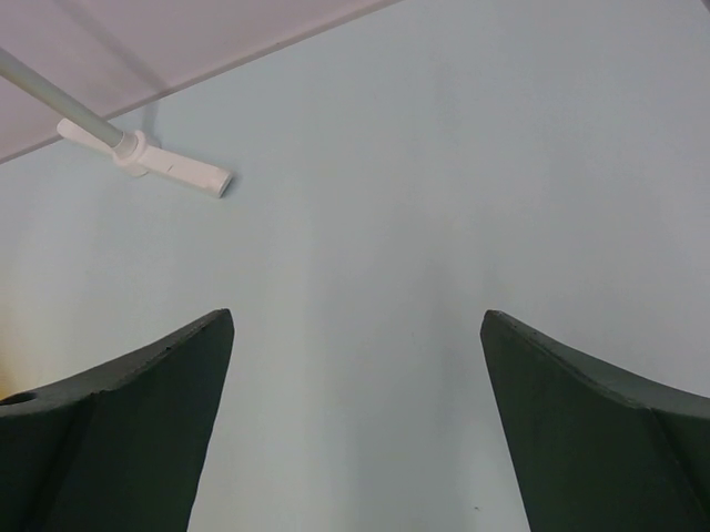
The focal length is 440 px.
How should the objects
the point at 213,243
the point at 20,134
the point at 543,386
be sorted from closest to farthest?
the point at 543,386 → the point at 213,243 → the point at 20,134

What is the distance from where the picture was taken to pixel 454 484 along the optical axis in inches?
11.98

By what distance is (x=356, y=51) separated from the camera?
0.52 meters

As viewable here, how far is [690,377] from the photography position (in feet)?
0.92

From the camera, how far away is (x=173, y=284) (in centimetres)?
47.4

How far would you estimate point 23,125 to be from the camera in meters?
0.69

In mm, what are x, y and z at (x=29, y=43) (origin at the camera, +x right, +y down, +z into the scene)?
(-438, -299, 570)

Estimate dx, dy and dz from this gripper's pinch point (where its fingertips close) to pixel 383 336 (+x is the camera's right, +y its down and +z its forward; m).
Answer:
(0.021, 0.040, 0.215)

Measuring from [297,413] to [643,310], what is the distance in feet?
0.91

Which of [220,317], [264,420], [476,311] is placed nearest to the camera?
[220,317]

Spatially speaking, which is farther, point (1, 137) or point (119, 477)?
point (1, 137)

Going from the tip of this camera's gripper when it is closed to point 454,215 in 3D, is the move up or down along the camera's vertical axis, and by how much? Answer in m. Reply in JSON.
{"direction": "up", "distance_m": 0.064}

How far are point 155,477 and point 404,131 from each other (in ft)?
1.32

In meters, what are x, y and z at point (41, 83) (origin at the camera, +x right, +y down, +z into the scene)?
(-0.340, -0.198, 0.457)

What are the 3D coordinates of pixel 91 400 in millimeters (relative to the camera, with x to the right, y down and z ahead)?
(-46, 23, 74)

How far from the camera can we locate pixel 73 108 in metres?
0.49

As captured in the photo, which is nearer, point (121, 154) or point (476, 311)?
point (476, 311)

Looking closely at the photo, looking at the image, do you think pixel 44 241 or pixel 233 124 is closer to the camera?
pixel 233 124

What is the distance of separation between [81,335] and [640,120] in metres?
0.61

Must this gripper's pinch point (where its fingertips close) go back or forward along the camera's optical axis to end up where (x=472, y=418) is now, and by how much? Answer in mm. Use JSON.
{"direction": "forward", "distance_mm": 167}

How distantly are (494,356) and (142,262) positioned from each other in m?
0.47

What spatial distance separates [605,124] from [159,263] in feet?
1.55

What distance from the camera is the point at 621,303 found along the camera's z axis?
311mm

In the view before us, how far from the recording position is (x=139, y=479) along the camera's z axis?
0.288 feet

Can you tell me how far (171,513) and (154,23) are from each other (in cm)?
62.8

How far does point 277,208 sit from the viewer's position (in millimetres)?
461

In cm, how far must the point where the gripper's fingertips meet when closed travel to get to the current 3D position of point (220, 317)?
4.5
